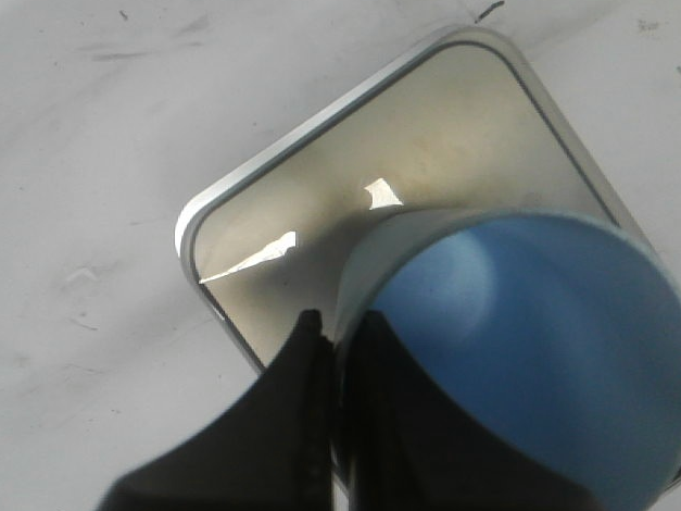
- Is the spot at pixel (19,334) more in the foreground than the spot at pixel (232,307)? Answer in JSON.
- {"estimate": false}
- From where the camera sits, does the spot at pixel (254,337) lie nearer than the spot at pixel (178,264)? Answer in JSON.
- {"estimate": true}
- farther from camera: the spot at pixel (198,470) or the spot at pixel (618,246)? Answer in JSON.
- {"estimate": "spot at pixel (618,246)"}
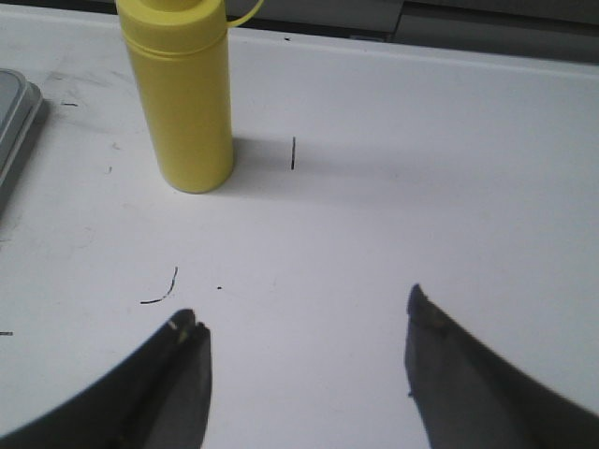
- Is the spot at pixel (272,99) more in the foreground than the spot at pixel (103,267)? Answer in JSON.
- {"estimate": false}
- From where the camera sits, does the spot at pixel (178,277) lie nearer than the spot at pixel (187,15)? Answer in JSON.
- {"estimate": false}
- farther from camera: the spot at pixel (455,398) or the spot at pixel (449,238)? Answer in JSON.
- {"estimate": "spot at pixel (449,238)"}
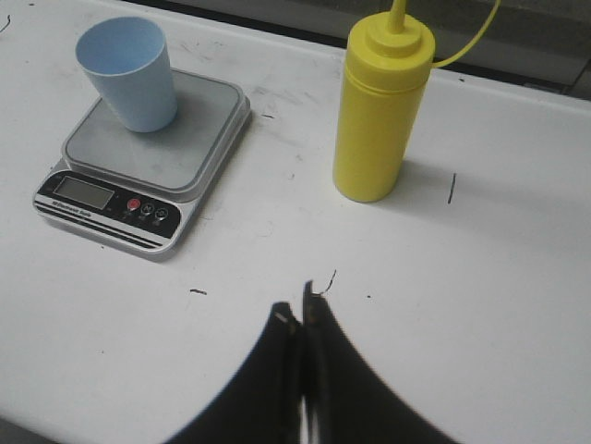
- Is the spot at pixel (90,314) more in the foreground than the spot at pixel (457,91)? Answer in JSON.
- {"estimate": true}
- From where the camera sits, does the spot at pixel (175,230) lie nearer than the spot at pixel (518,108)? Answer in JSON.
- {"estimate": true}
